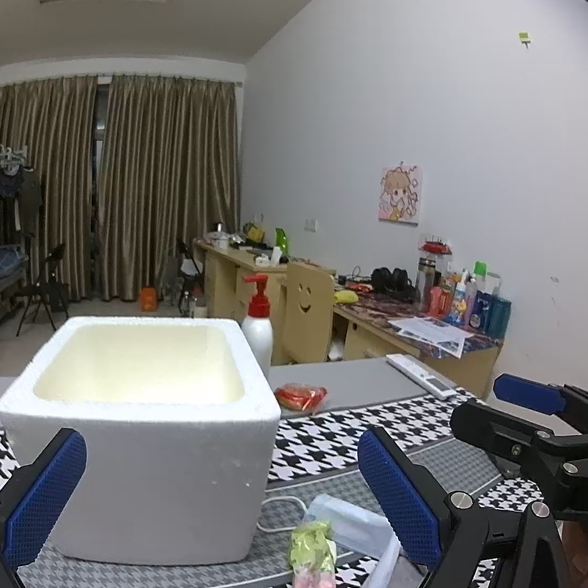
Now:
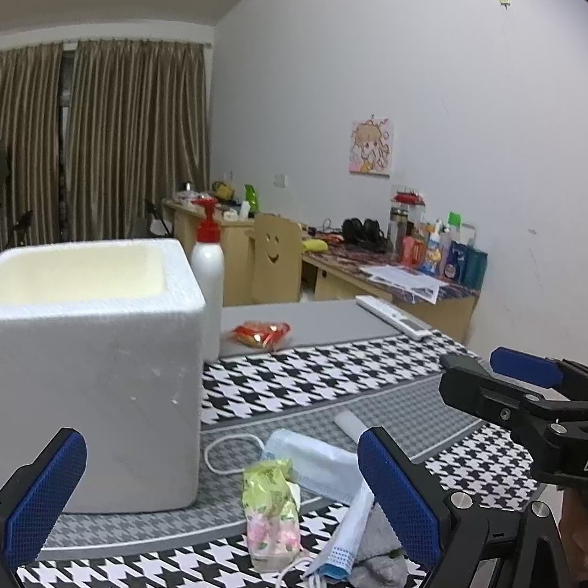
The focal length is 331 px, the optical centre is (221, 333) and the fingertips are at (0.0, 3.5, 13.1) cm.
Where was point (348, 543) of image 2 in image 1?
out of view
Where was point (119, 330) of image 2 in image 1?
[212, 434]
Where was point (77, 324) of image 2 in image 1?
[173, 428]
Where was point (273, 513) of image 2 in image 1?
[315, 567]
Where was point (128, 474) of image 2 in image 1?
[191, 535]
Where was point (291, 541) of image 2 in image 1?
out of view
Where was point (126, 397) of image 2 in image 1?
[208, 481]
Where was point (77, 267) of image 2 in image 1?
[143, 346]
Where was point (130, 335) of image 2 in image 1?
[221, 438]
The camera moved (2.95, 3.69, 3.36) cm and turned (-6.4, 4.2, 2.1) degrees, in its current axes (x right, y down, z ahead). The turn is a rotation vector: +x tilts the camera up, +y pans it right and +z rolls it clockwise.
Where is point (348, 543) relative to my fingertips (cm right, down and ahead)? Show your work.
Match in image 1: out of view, so can't triangulate
Estimated depth ≈ 15.7 cm
Right of the camera ≈ 7.5 cm
Down from the camera ≈ 12.5 cm
Offset = (right, down, depth) - fingertips = (7.5, 12.5, 15.7) - (0.0, 3.5, 13.1) = (7.5, 9.0, 2.6) cm
Between the fingers? no
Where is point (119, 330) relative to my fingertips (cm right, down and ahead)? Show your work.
Match in image 1: (212, 434)
Lens distortion: small
With the camera's turn undone = (212, 434) rotated by (6.4, -4.2, -2.1) degrees = (191, 396)
Disparity in x = 191 - 119 = 72 px
Pixels from centre = 191 - 221 = -30 px
Depth = (focal length × move right - pixels from centre × move ahead) / disparity = (331 × 2.95 - (-30) × 3.36) / 72 = (976.45 - (-100.8)) / 72 = 1077.25 / 72 = 15.0 cm
Right of the camera ≈ -4.8 cm
Down from the camera ≈ -0.1 cm
Offset = (right, down, depth) - fingertips = (-4.8, -0.1, 15.0) - (0.0, 3.5, 13.1) = (-4.8, -3.6, 1.9) cm
Between the fingers? no
